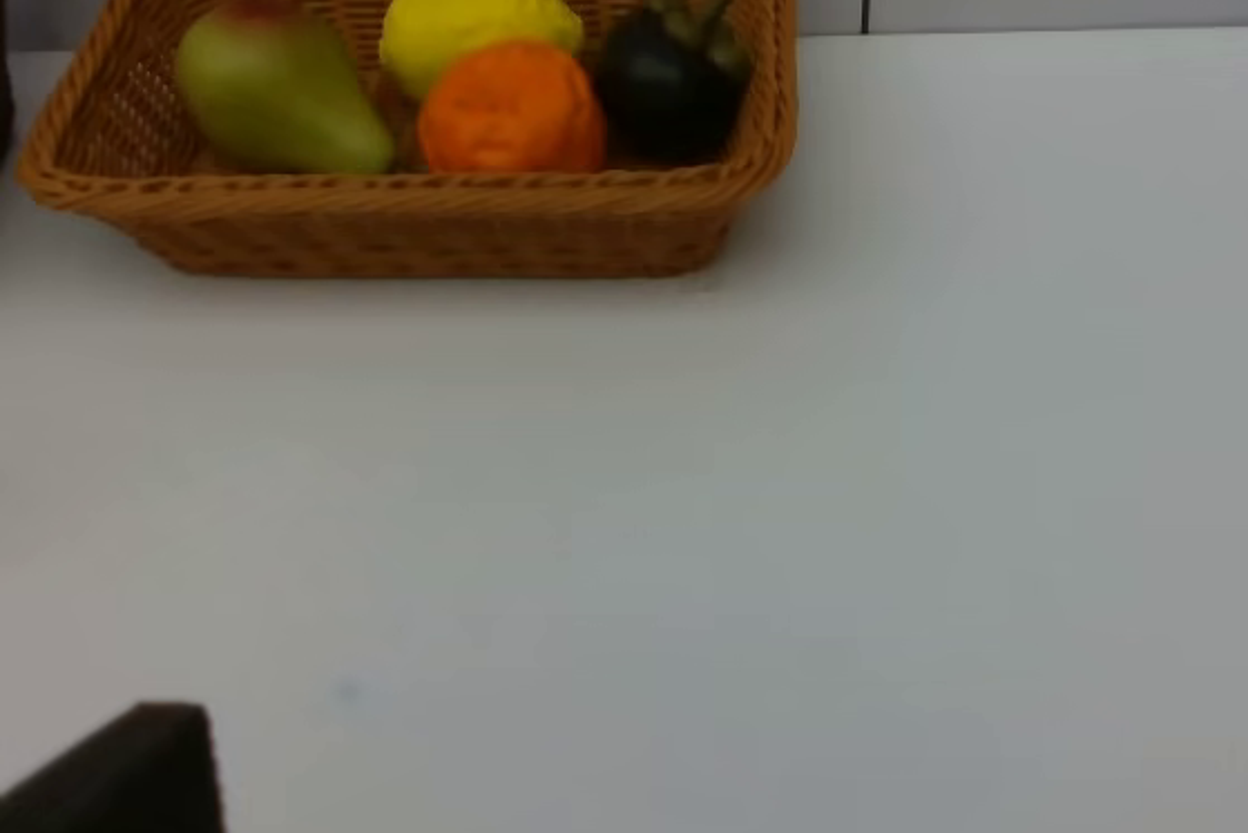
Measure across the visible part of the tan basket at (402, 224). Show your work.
True size ~ 29.4 cm
Edge pixels: (50, 100), (795, 100)
Size in pixels = 795 - 50 = 745 px
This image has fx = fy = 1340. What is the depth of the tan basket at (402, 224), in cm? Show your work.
Distance = focal length * true size / size in pixels = 1340 * 29.4 / 745 = 52.9 cm
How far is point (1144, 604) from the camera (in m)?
0.445
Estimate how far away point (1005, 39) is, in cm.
66.5
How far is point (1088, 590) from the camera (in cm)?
45.0
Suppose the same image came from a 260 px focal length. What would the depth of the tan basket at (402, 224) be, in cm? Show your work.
Distance = focal length * true size / size in pixels = 260 * 29.4 / 745 = 10.3 cm
